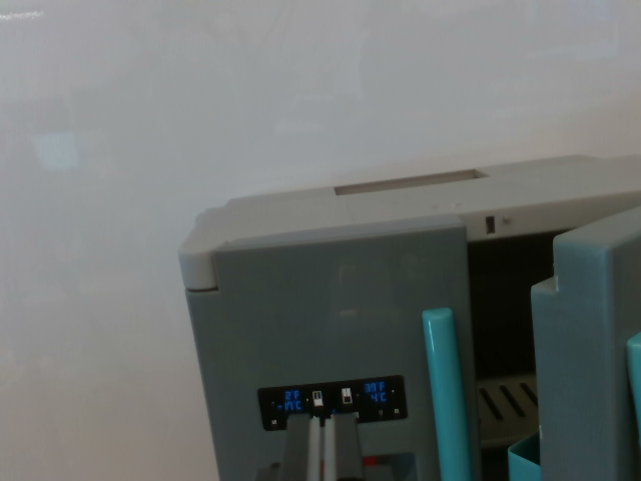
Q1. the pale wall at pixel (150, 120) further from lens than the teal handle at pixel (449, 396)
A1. yes

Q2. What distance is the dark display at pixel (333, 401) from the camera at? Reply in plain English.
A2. Roughly 14.9 inches from the viewpoint.

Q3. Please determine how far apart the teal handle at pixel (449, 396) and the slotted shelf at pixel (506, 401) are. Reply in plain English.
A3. Close to 5.8 inches.

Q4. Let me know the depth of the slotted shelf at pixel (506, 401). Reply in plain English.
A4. Somewhere near 19.2 inches.

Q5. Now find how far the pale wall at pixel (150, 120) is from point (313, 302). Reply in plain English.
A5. 11.9 inches or so.

